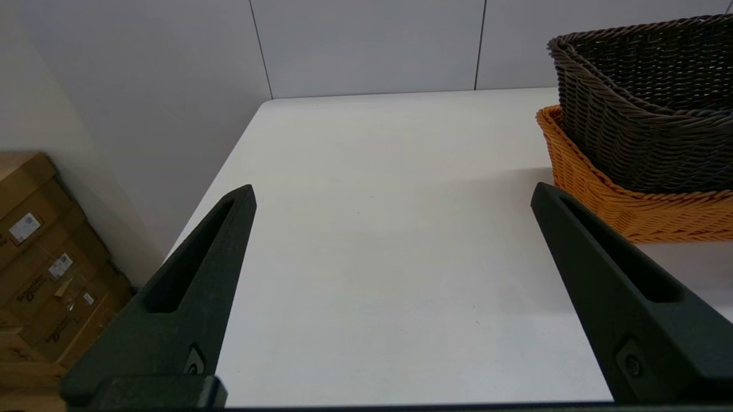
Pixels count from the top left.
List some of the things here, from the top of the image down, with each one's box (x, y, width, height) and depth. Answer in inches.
- dark brown wicker basket: [548, 14, 185, 179], 11.3 in
- orange wicker basket: [536, 105, 197, 138], 12.9 in
- brown cardboard box: [0, 152, 55, 66], 30.2 in
- brown cardboard box: [0, 180, 73, 89], 30.7 in
- brown cardboard box: [0, 205, 84, 122], 30.5 in
- brown cardboard box: [0, 223, 109, 101], 36.1 in
- brown cardboard box: [0, 265, 113, 98], 33.8 in
- brown cardboard box: [57, 294, 63, 75], 39.8 in

